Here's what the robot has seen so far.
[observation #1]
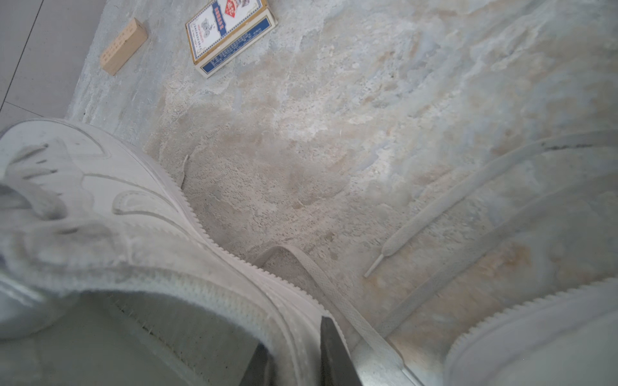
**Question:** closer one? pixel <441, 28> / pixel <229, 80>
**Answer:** Pixel <441, 28>

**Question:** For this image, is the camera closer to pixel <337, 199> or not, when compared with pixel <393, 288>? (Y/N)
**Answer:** N

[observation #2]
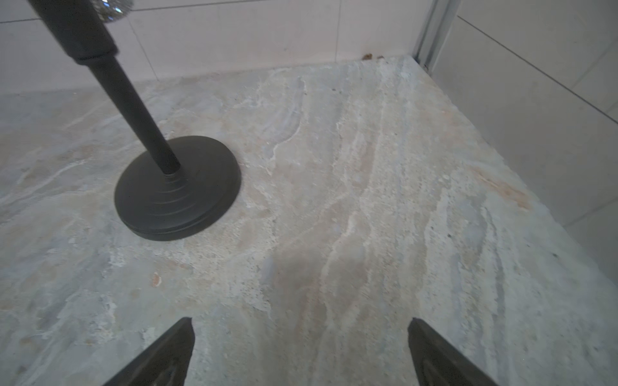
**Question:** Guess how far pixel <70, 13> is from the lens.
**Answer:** 0.113 m

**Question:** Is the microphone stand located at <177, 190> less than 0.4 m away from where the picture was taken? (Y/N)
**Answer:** Y

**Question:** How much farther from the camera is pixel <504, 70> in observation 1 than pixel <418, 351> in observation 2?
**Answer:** 0.049 m

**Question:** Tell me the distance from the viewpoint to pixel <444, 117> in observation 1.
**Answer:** 0.142 m

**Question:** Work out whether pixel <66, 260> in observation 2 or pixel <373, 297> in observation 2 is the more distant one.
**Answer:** Pixel <66, 260> in observation 2

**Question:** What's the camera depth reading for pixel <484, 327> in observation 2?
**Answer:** 0.146 m

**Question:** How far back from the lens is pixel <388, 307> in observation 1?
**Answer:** 0.137 m

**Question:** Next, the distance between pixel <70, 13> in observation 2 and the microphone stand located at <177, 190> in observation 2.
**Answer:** 0.121 m

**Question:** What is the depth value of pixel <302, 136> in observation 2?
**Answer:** 0.261 m

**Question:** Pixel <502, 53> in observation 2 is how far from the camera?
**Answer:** 0.268 m

